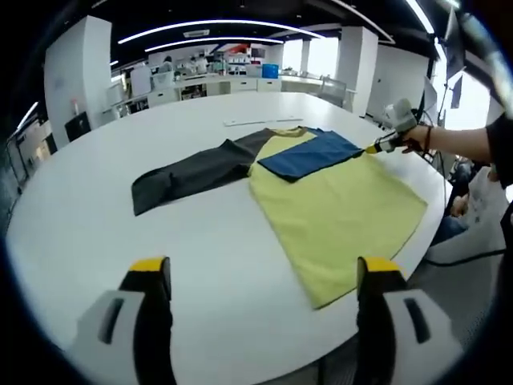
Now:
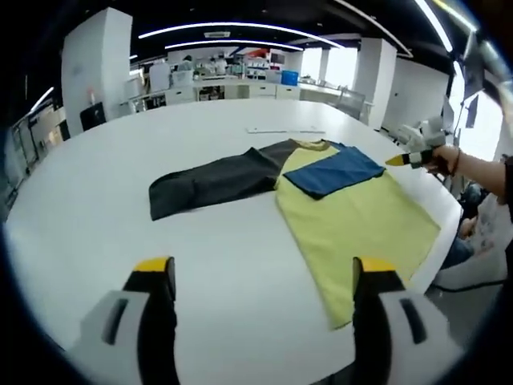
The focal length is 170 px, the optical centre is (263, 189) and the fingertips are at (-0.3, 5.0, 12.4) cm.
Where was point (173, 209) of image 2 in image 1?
[153, 203]
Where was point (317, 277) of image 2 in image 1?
[292, 256]
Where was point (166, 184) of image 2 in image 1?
[147, 181]
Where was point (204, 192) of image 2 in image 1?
[181, 184]
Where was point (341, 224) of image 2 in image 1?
[316, 204]
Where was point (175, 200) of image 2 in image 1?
[155, 194]
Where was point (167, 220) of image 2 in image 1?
[148, 214]
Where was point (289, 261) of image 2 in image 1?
[265, 244]
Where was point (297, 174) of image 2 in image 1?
[271, 160]
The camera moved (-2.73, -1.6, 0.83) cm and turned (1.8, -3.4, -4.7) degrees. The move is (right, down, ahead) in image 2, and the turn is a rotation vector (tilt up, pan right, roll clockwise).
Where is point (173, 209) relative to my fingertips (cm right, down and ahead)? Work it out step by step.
Same point in image 1: (153, 203)
Lens distortion: too large to triangulate
Depth by eye ≈ 24.8 cm
Right of the camera ≈ -14.6 cm
Down from the camera ≈ 3.2 cm
Offset = (right, down, depth) - fingertips = (-14.6, 3.2, 24.8) - (-0.3, 5.0, 12.4) = (-14.3, -1.8, 12.4) cm
If I closed now, would that point be between the fingertips? no
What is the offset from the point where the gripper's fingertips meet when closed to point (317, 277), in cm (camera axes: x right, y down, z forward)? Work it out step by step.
Same point in image 1: (292, 256)
Lens distortion: too large to triangulate
Depth by eye ≈ 18.5 cm
Right of the camera ≈ 6.7 cm
Down from the camera ≈ 11.0 cm
Offset = (right, down, depth) - fingertips = (6.7, 11.0, 18.5) - (-0.3, 5.0, 12.4) = (7.0, 6.0, 6.1) cm
If I closed now, would that point be between the fingertips? no
